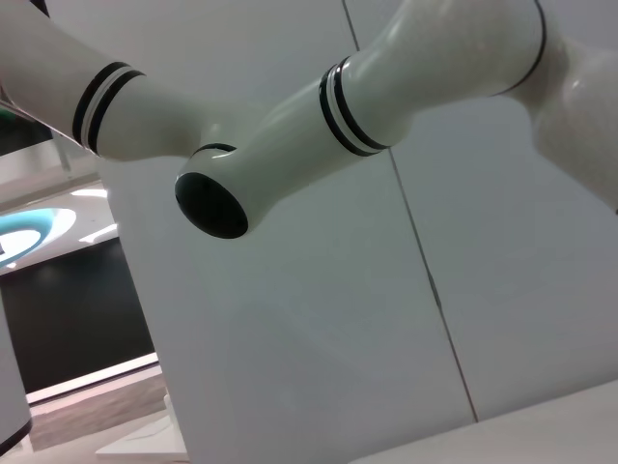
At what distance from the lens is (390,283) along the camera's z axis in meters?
0.817

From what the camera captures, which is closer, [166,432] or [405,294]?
[405,294]

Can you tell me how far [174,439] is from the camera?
4.403 ft

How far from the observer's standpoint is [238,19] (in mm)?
871

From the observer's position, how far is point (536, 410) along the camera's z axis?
2.380ft

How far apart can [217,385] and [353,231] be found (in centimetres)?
29.0

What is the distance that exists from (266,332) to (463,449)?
302 mm

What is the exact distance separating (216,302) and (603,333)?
529mm

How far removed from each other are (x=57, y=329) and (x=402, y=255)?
12.704ft

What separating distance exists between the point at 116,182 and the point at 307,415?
1.414 ft

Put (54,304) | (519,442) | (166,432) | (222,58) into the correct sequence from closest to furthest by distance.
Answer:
(519,442)
(222,58)
(166,432)
(54,304)

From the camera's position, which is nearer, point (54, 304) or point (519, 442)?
point (519, 442)

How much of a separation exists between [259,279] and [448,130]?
0.343 m

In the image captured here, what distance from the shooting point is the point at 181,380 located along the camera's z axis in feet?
2.736

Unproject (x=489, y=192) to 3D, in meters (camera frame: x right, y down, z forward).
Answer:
(0.243, -0.057, 0.822)

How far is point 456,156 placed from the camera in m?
0.830

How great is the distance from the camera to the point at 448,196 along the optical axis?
2.711ft

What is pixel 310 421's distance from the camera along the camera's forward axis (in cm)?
80.7

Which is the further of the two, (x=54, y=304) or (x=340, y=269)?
(x=54, y=304)

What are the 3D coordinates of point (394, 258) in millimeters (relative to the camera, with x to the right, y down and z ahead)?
(111, 35, 819)

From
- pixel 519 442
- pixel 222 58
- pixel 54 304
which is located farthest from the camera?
pixel 54 304

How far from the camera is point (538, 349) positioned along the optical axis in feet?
2.599

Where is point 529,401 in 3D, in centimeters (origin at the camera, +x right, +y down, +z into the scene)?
(28.5, 22.4, 78.5)
